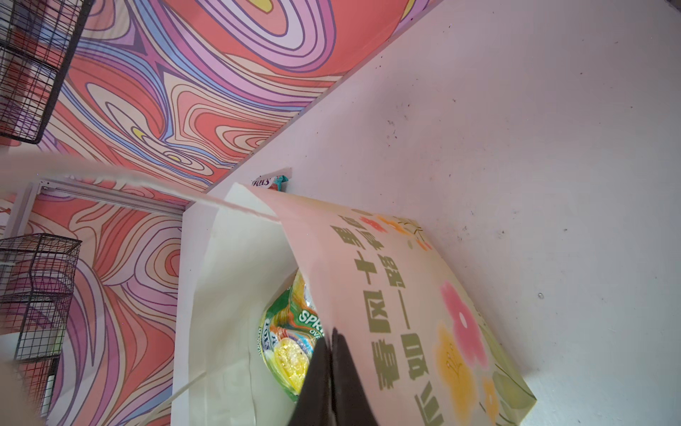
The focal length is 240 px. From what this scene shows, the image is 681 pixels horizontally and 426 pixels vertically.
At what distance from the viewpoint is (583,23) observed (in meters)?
0.29

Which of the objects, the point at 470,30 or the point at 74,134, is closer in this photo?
the point at 470,30

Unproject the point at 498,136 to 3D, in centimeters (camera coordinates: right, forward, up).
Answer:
(23.1, 31.9, 9.6)

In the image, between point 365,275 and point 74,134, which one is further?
point 74,134

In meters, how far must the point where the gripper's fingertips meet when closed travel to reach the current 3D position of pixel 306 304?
0.10

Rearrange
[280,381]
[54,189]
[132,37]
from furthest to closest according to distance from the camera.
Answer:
[54,189] → [132,37] → [280,381]

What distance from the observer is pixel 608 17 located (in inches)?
10.90

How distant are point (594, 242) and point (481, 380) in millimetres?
204

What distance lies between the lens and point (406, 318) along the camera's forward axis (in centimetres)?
12.8

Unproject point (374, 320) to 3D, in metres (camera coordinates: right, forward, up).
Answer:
(0.022, 0.109, -0.046)

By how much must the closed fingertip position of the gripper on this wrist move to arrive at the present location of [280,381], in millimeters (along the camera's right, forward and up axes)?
(-41, 120, -92)

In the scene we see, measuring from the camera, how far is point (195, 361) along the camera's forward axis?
8.13 inches

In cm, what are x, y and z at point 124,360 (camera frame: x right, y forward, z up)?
(-58.1, 68.4, -39.9)

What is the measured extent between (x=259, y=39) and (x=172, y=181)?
1.813 ft

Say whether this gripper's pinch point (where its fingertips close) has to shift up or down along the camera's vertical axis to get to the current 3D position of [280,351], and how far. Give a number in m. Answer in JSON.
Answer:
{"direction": "down", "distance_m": 0.064}

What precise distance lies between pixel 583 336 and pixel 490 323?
0.08m

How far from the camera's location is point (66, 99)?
50.7 cm

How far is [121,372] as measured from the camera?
26.41 inches

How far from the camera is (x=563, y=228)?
0.26 metres

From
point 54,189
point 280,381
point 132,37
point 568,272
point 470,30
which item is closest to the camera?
point 280,381

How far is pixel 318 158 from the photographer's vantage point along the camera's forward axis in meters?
0.52

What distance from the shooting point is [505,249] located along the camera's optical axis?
0.951 feet

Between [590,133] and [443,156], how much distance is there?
0.493ft

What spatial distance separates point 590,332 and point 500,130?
0.760 ft

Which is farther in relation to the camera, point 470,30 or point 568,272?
point 470,30

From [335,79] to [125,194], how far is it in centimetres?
77.7

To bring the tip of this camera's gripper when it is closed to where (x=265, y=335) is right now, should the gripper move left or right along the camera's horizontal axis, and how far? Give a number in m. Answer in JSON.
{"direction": "left", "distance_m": 0.056}
